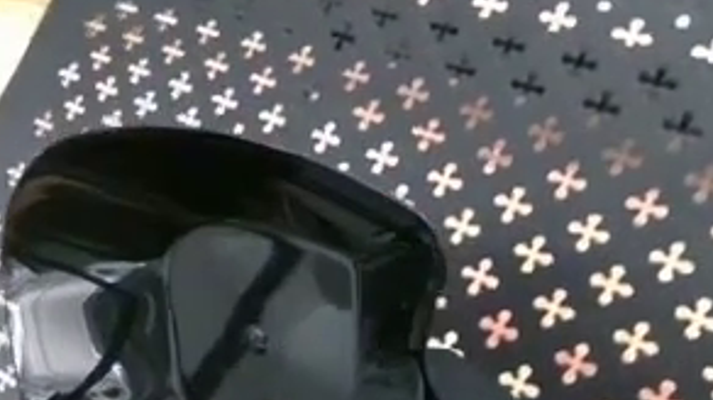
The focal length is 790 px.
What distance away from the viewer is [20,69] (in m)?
0.23

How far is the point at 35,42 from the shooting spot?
0.770 ft

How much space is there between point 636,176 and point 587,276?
0.02m

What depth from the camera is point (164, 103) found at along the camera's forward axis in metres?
0.21

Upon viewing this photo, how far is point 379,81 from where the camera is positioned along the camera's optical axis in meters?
0.18

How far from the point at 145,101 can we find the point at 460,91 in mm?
87

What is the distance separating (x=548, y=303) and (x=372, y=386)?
69 millimetres

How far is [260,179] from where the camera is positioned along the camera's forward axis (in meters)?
0.13

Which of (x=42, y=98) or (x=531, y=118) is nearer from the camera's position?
(x=531, y=118)

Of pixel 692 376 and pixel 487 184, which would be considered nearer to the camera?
pixel 692 376

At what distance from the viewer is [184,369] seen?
13.4cm

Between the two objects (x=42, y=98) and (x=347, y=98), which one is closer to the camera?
(x=347, y=98)

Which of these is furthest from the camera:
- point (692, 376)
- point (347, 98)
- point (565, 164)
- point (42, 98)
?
point (42, 98)

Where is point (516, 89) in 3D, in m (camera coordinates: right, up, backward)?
(0.033, 0.023, -0.165)

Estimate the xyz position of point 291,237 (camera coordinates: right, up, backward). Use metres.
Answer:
(-0.011, -0.006, -0.132)

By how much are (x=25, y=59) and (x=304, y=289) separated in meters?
0.15

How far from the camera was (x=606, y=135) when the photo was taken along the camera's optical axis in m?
0.15

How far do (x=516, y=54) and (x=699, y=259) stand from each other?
5.6cm

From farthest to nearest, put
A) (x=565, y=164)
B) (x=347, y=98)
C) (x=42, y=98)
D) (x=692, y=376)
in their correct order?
1. (x=42, y=98)
2. (x=347, y=98)
3. (x=565, y=164)
4. (x=692, y=376)

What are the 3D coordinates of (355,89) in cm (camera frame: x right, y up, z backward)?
(0.0, 2.5, -18.3)

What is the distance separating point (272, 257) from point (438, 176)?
0.05 metres

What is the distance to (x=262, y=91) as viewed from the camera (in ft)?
0.64

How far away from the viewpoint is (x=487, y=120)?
0.545 feet
